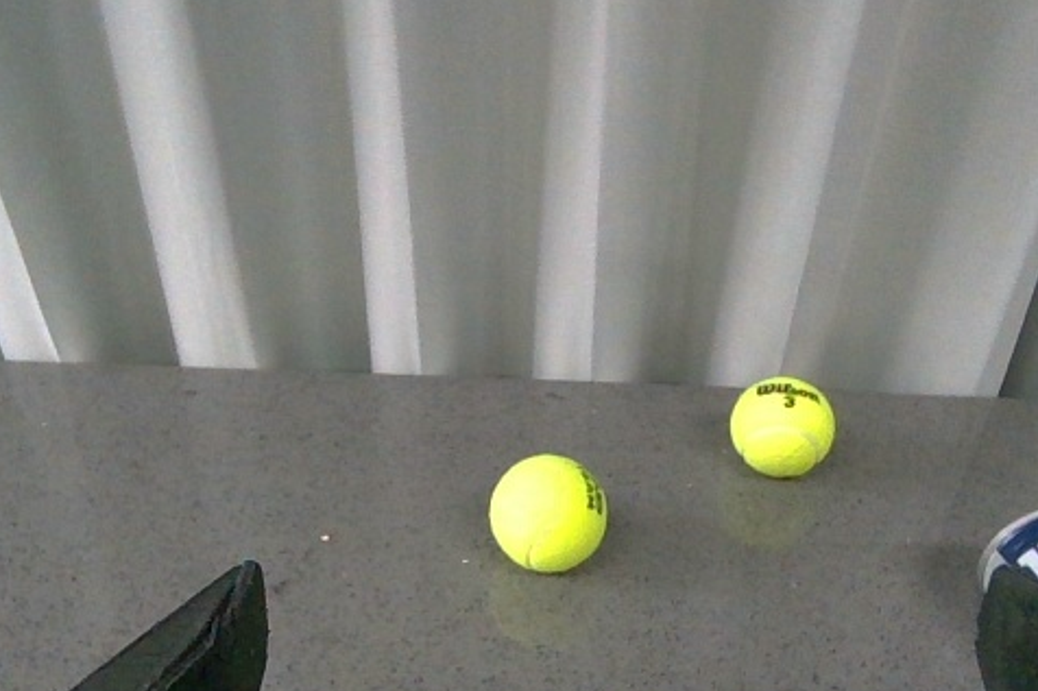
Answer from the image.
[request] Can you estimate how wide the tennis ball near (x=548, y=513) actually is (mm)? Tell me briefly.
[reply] About 66 millimeters, judging by the image.
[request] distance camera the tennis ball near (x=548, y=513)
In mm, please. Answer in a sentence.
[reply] Its depth is about 474 millimeters.
